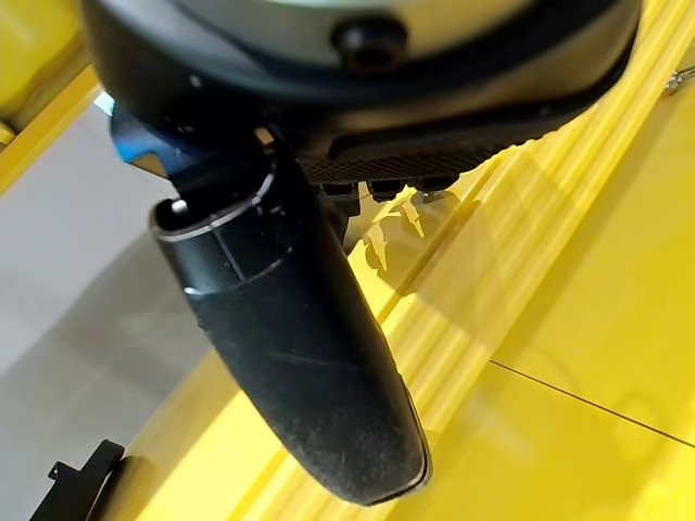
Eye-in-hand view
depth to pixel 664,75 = 14.4 cm.
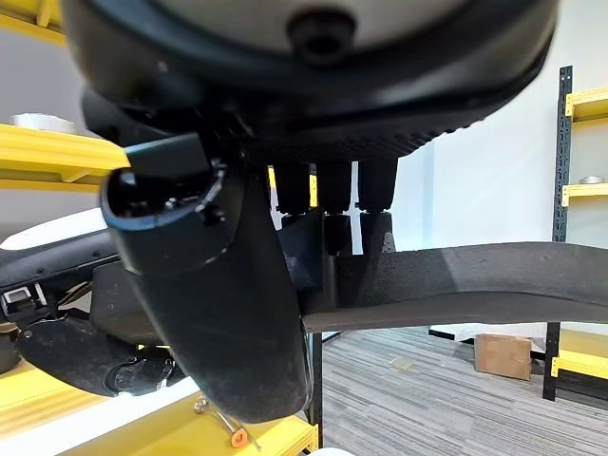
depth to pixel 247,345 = 7.1 cm.
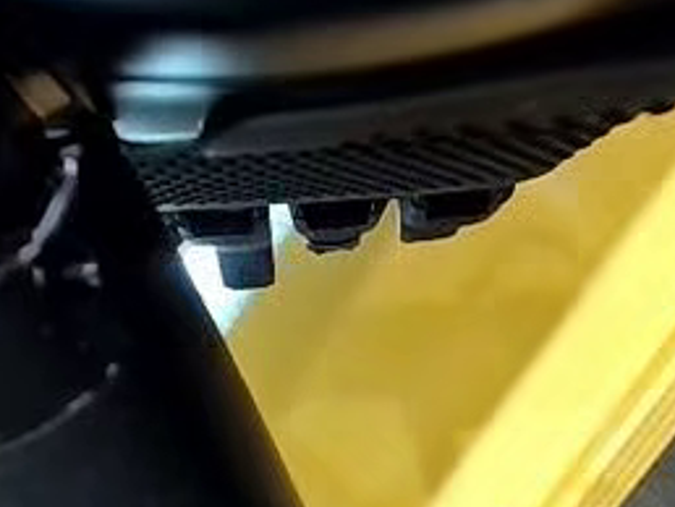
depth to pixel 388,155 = 7.9 cm.
